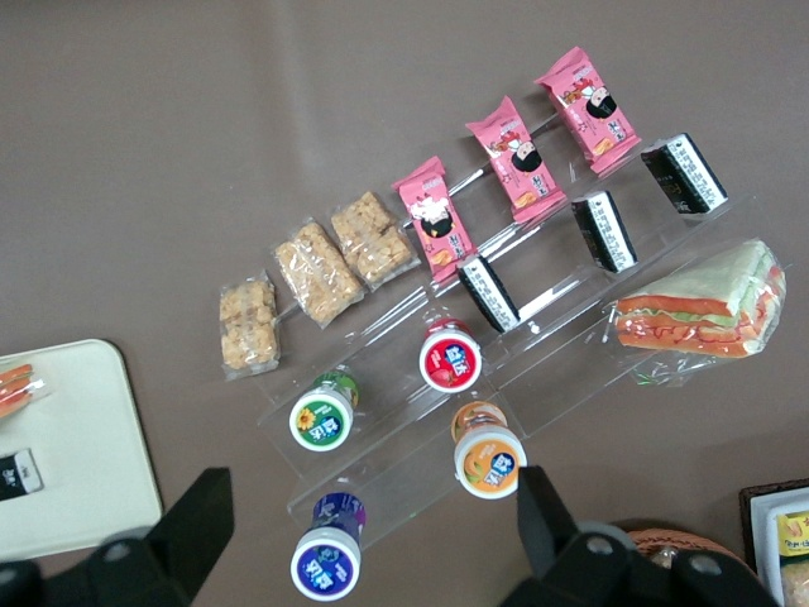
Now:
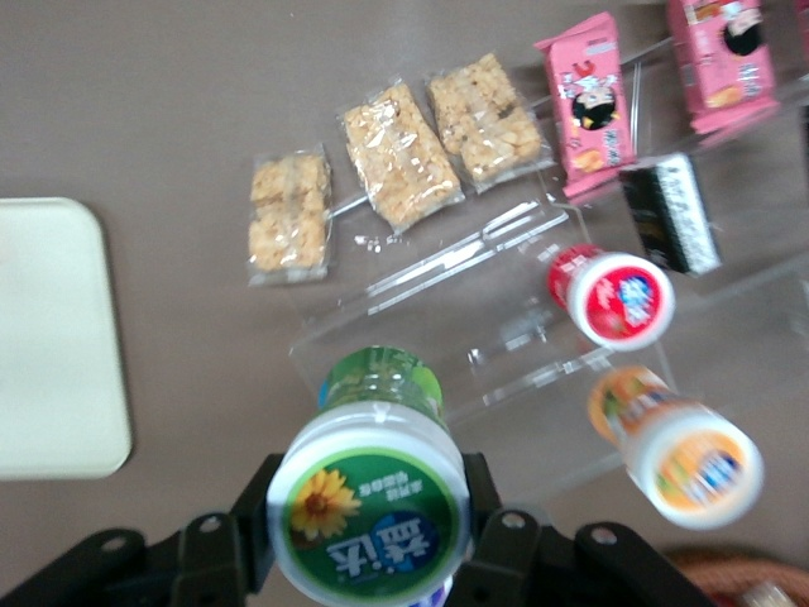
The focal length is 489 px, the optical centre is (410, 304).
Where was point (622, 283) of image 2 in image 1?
[446, 350]
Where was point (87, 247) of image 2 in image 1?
[112, 369]
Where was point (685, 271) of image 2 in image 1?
[502, 331]
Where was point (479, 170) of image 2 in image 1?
[369, 276]
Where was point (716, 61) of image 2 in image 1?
[514, 177]
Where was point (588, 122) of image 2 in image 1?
[434, 232]
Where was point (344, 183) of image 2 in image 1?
[284, 296]
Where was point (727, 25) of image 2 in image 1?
[515, 155]
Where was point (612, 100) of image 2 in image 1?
[448, 215]
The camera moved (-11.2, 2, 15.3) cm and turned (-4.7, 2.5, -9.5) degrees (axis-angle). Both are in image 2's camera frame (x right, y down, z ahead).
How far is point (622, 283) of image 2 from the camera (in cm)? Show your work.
Match in image 1: (446, 350)
Lens distortion: small
With the camera's turn undone = (446, 350) rotated by (4.7, -2.5, 9.5) degrees = (420, 313)
Parallax in x = 420 - 622 = -202 px
Pixels from centre = 420 - 410 = 10 px
Depth = (focal length * move right - pixels from centre * move ahead) / parallax = (489 * (-11.2) - 10 * 15.3) / (-202) = (-5476.8 - 153) / (-202) = -5629.8 / (-202) = 27.9 cm
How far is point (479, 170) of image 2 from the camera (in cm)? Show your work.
Match in image 1: (369, 276)
Lens distortion: small
With the camera's turn undone = (369, 276) rotated by (4.7, -2.5, 9.5) degrees = (356, 227)
Parallax in x = 356 - 479 = -123 px
Pixels from centre = 356 - 410 = -54 px
Depth = (focal length * move right - pixels from centre * move ahead) / parallax = (489 * (-11.2) - (-54) * 15.3) / (-123) = (-5476.8 - (-826.2)) / (-123) = -4650.6 / (-123) = 37.8 cm
